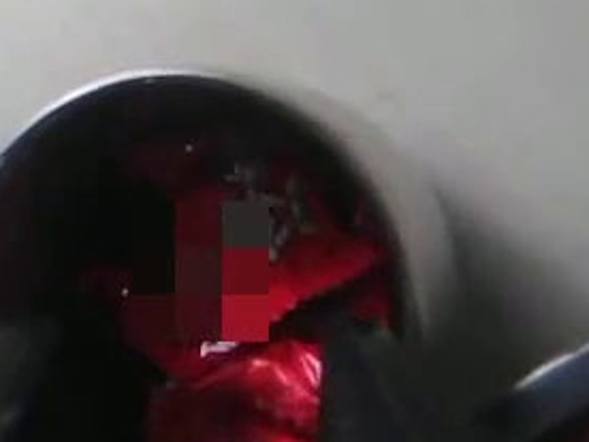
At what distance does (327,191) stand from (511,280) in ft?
0.18

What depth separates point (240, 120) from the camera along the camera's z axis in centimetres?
16.5

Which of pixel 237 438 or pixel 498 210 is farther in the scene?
pixel 498 210

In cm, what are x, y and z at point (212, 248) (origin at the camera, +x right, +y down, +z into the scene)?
(-1.3, 0.5, 17.1)

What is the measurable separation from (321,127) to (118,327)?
0.180 ft

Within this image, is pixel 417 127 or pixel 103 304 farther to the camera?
pixel 417 127

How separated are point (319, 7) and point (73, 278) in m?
0.08

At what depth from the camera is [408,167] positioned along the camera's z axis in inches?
8.30

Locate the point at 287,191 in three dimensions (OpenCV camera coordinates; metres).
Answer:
(-0.001, -0.005, 0.170)

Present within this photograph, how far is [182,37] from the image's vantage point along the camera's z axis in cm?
21.9

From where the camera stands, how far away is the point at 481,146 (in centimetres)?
20.8

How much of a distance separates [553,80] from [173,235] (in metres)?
0.08

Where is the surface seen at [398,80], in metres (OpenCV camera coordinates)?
(0.021, -0.028, 0.211)

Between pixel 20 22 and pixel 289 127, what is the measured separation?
0.305ft

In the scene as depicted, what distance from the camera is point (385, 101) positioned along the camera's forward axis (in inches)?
8.32

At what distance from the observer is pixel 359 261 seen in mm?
168

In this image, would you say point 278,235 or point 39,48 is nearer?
point 278,235

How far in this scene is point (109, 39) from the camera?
22.2 cm

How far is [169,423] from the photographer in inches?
6.46

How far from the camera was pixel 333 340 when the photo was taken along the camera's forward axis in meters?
0.11
